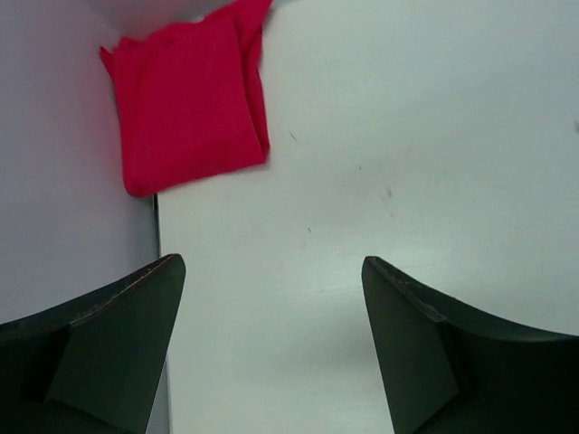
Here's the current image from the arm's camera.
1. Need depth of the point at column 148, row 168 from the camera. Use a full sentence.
From where the picture was taken, the point at column 148, row 168 is about 0.435 m away.
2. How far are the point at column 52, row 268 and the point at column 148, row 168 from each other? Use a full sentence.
The point at column 148, row 168 lies at a distance from the point at column 52, row 268 of about 0.162 m.
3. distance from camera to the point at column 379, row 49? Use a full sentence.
The camera sees the point at column 379, row 49 at a depth of 0.413 m.
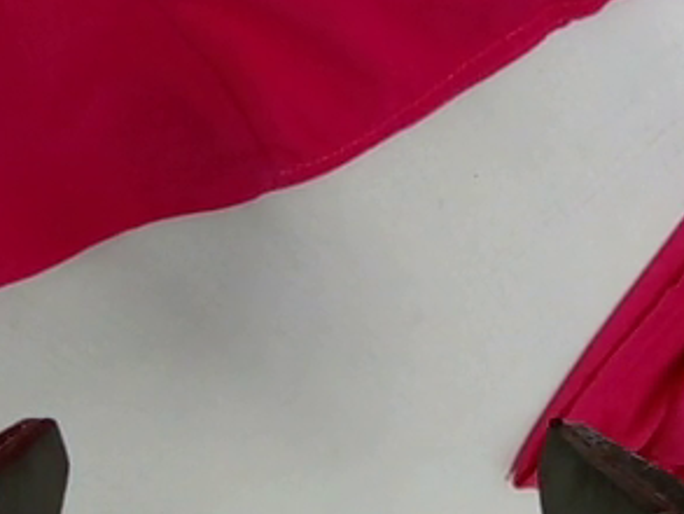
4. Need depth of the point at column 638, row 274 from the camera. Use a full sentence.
From where the picture was taken, the point at column 638, row 274 is about 0.344 m away.
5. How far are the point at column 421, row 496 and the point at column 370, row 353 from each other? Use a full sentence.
The point at column 370, row 353 lies at a distance from the point at column 421, row 496 of about 0.075 m.
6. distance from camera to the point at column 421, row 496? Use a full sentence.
The camera sees the point at column 421, row 496 at a depth of 0.346 m.
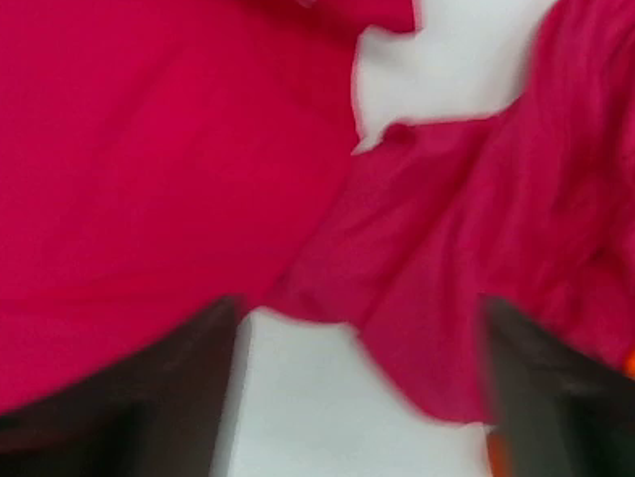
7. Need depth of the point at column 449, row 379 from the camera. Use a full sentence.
From where the picture was taken, the point at column 449, row 379 is about 0.368 m away.
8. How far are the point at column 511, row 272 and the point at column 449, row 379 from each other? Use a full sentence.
The point at column 449, row 379 lies at a distance from the point at column 511, row 272 of about 0.072 m.
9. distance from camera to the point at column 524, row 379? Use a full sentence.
The camera sees the point at column 524, row 379 at a depth of 0.098 m.
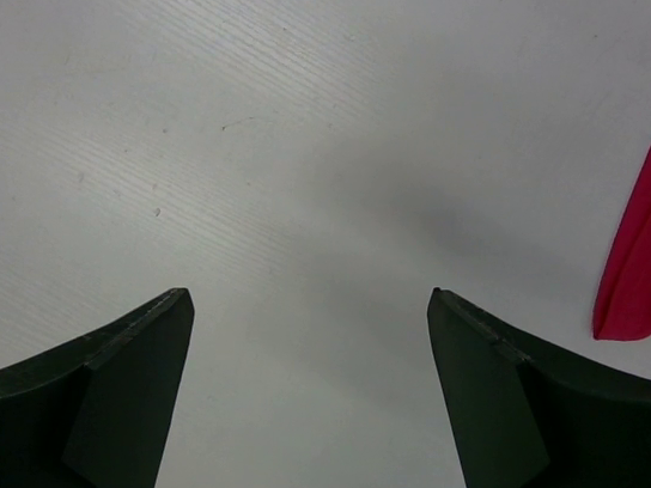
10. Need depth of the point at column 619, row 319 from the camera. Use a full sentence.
From where the picture was taken, the point at column 619, row 319 is about 0.292 m away.
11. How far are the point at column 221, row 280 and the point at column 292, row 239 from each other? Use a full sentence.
The point at column 292, row 239 lies at a distance from the point at column 221, row 280 of about 0.053 m.
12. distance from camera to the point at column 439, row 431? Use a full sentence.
The camera sees the point at column 439, row 431 at a depth of 0.323 m.
